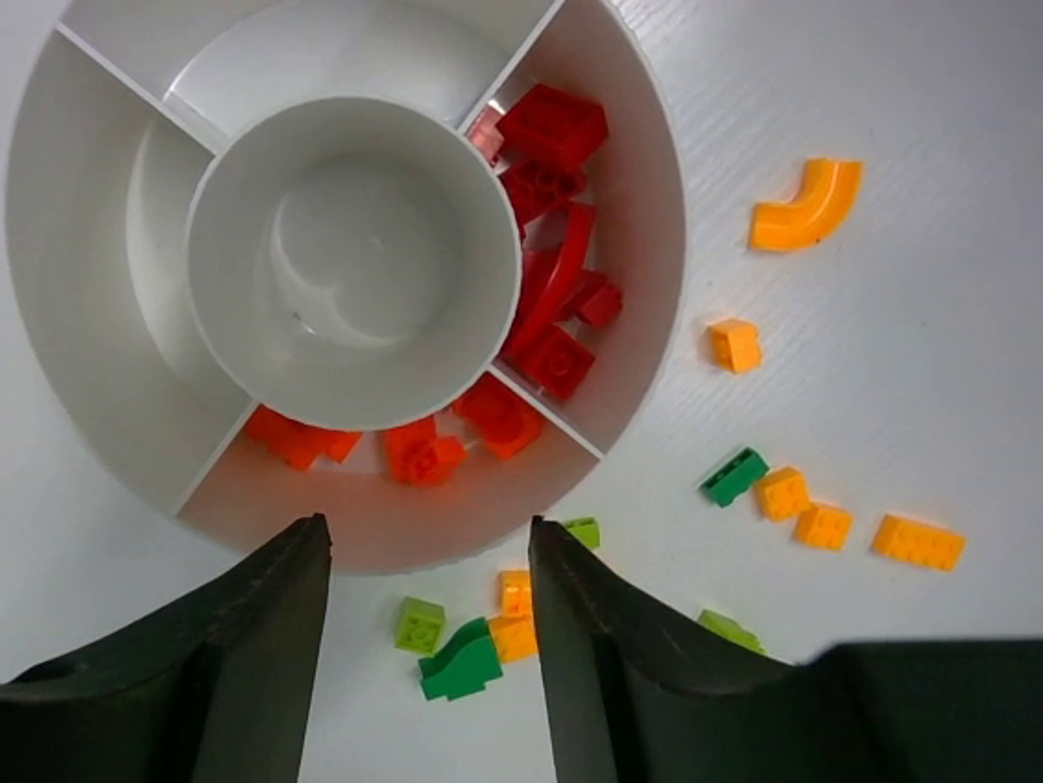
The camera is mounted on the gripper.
Could you estimate how far the round white plastic dish near [355, 253] is from the camera?
1) 436 millimetres 2) 222 millimetres 3) 57 millimetres 4) 113 millimetres

2

need width of the round white plastic dish near [355, 253]
1) 61 millimetres 2) 126 millimetres

1

Please tell me the depth of the orange lego near [905, 540] as seen from the camera.
1) 451 millimetres 2) 702 millimetres 3) 290 millimetres 4) 1093 millimetres

3

